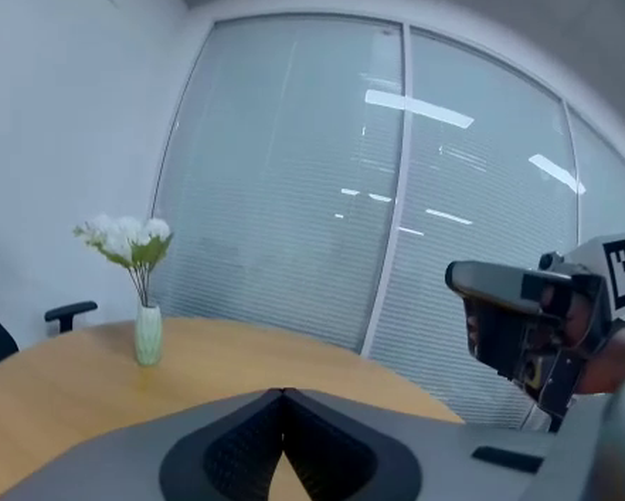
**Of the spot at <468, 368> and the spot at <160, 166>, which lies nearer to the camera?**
the spot at <468, 368>

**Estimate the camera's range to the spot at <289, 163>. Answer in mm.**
878 mm

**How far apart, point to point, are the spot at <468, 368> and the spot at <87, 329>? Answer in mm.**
1377 mm

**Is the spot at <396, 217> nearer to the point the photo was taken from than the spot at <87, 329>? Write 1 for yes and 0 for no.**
0

